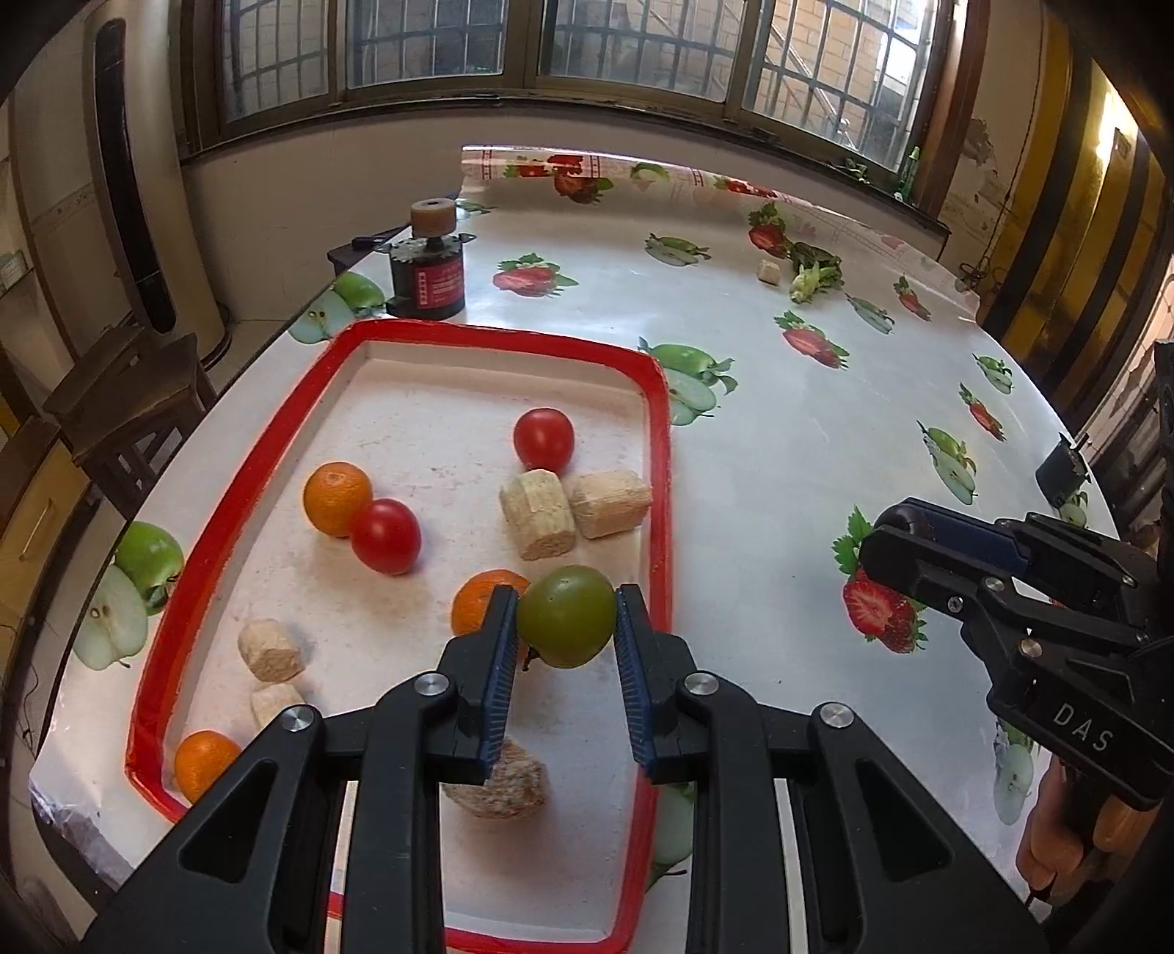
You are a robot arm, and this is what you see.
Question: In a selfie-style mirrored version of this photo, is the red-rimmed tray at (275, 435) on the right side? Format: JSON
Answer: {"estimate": "yes"}

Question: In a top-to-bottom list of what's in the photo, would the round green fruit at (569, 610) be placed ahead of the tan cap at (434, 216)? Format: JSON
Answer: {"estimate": "no"}

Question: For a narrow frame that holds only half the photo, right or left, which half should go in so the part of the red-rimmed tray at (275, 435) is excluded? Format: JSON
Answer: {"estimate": "right"}

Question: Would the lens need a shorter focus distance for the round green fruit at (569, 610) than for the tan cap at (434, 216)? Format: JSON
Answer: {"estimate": "yes"}

